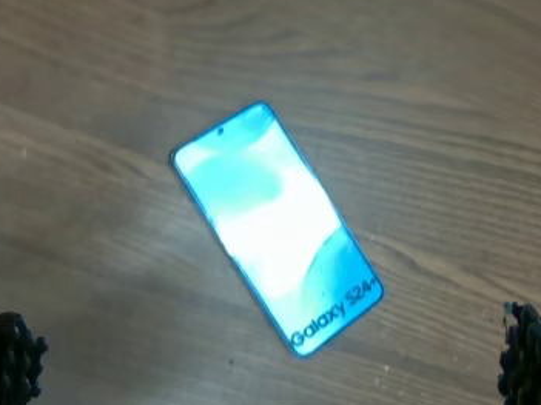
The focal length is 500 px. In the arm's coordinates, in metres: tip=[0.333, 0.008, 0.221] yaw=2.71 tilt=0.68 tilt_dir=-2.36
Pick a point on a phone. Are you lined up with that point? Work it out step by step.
Phone: at (284, 236)
Where the gripper would land, going straight down: (173, 274)
Offset right in the image ≈ 0.069 m
Offset up in the image ≈ 0.024 m
Image right, in the arm's axes = (cos(yaw), sin(yaw)) = (cos(2.71), sin(2.71)) = (-0.908, 0.418)
Image up, in the arm's axes = (-sin(yaw), cos(yaw)) = (-0.418, -0.908)
Move = offset right × image right + offset up × image up = 0.069 × (-0.908, 0.418) + 0.024 × (-0.418, -0.908) = (-0.073, 0.007) m
New position = tip + move = (0.333, 0.008) + (-0.073, 0.007) = (0.260, 0.015) m
Distance to move = √((-0.073)² + 0.007²) = 0.073 m
Lined up (within 0.02 m)? 0.073 ≥ 0.02, so no
